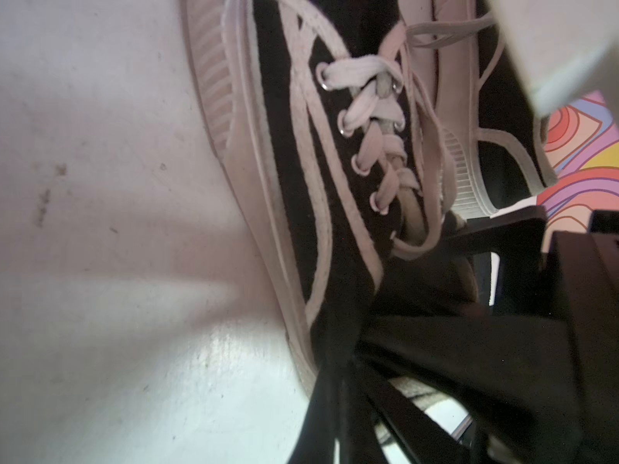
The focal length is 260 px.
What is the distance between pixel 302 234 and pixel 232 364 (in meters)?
0.07

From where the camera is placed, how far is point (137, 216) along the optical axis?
0.09 m

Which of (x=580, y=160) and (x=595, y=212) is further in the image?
(x=580, y=160)

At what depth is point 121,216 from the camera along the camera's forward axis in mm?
90

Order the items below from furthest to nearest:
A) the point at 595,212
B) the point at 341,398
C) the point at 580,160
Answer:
the point at 580,160 → the point at 595,212 → the point at 341,398

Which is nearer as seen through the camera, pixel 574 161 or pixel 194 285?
pixel 194 285

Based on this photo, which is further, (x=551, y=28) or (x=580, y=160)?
(x=580, y=160)

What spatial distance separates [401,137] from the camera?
94mm

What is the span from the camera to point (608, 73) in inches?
1.85

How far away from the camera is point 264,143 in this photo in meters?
0.08

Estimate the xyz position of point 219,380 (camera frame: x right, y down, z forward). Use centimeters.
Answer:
(-3.8, 6.0, 11.6)

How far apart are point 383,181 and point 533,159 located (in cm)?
14.3

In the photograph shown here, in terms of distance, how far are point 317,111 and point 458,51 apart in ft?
0.60

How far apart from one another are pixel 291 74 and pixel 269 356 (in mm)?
115

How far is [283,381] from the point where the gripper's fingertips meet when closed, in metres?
0.05

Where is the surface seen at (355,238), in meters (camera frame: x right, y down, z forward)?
(0.016, 0.002, 0.087)

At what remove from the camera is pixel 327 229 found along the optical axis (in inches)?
3.37

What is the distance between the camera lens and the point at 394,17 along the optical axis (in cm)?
8.8

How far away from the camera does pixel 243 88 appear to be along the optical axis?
8.0 centimetres

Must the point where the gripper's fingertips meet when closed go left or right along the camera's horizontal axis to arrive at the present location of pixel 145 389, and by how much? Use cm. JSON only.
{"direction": "left", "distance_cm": 6.7}

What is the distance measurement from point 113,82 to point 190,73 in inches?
0.93

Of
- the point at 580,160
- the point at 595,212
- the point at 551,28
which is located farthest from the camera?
the point at 580,160

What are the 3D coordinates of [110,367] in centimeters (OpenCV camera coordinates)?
(-6.5, 4.2, 9.2)

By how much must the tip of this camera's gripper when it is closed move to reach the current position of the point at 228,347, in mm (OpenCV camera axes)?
(-43, -2, 22)

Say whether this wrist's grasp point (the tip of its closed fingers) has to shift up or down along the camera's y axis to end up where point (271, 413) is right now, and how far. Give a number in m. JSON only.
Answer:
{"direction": "down", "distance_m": 0.037}

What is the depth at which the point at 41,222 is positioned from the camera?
7.9cm

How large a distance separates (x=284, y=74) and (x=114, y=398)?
0.11m
